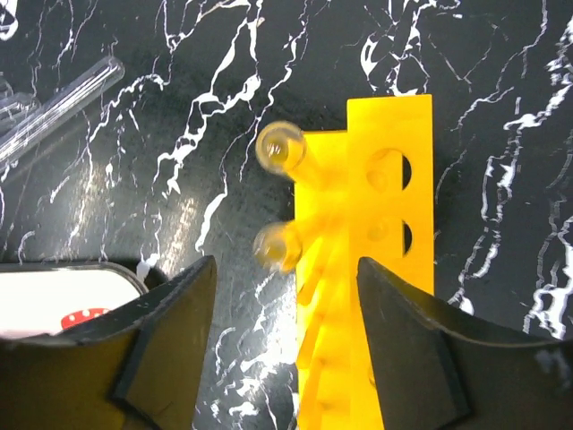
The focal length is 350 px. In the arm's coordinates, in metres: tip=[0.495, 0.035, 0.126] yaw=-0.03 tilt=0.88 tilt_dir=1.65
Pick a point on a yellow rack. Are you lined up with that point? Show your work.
Yellow rack: at (390, 143)
Where the gripper would land if lowered vertically: (305, 247)
Offset right in the picture ≈ 0.047 m
Offset up in the picture ≈ 0.054 m
Picture right, in the arm's axes = (cos(yaw), sin(yaw)) = (cos(-0.03), sin(-0.03)) = (1.000, -0.030)
Picture up, in the arm's axes = (-sin(yaw), cos(yaw)) = (0.030, 1.000)
Move = offset right · picture right + offset up · picture up = 0.047 · (1.000, -0.030) + 0.054 · (0.030, 1.000) = (0.049, 0.053) m
Target = tip + move = (0.495, 0.035) + (0.049, 0.053) = (0.544, 0.088) m
Distance to move = √(0.049² + 0.053²) = 0.072 m
Lined up (within 0.02 m)? 0.072 ≥ 0.02, so no
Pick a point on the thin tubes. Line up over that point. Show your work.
Thin tubes: at (61, 97)
Where the gripper would land if lowered vertically: (305, 247)
Offset right in the picture ≈ -0.197 m
Offset up in the picture ≈ 0.120 m
Picture right, in the arm's axes = (cos(yaw), sin(yaw)) = (cos(-0.03), sin(-0.03)) = (1.000, -0.030)
Picture up, in the arm's axes = (-sin(yaw), cos(yaw)) = (0.030, 1.000)
Move = offset right · picture right + offset up · picture up = -0.197 · (1.000, -0.030) + 0.120 · (0.030, 1.000) = (-0.193, 0.126) m
Target = tip + move = (0.495, 0.035) + (-0.193, 0.126) = (0.302, 0.161) m
Distance to move = √((-0.193)² + 0.126²) = 0.230 m
Lined up to begin with (within 0.02 m)? 0.230 ≥ 0.02, so no
